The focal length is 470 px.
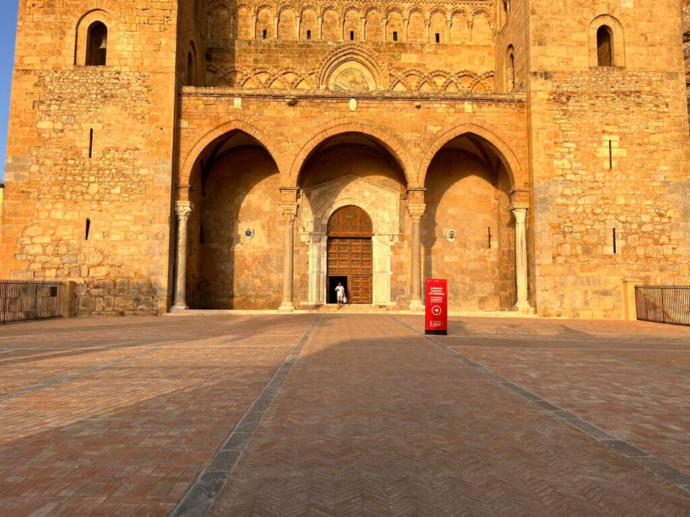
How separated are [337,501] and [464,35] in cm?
2260

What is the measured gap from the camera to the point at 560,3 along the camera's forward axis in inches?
649

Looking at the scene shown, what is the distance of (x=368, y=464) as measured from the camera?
284cm

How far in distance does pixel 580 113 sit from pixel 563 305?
657 centimetres

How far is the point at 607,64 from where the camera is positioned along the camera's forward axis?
17312 millimetres

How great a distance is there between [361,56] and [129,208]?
12117 millimetres

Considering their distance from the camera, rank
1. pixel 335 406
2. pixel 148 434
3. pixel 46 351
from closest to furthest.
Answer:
pixel 148 434 → pixel 335 406 → pixel 46 351

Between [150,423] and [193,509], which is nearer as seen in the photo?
[193,509]

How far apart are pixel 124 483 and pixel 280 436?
105 cm

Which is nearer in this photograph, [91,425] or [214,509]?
[214,509]

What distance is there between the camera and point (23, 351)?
24.2 ft

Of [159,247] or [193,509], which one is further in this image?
[159,247]

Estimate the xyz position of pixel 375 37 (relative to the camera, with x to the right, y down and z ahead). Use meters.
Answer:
(1.37, -9.92, 21.23)

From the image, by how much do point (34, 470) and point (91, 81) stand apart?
16.4 meters

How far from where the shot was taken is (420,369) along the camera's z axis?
19.1 feet

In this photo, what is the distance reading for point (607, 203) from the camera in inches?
621

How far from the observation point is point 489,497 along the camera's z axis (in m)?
2.42

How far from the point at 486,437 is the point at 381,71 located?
65.7ft

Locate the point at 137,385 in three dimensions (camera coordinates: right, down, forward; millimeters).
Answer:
(-2137, 1310, 4887)

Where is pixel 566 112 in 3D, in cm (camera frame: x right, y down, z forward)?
(752, -496, 1611)

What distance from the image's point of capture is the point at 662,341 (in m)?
9.29

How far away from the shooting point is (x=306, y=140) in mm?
16453

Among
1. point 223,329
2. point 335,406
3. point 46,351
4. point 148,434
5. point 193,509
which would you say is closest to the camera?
point 193,509
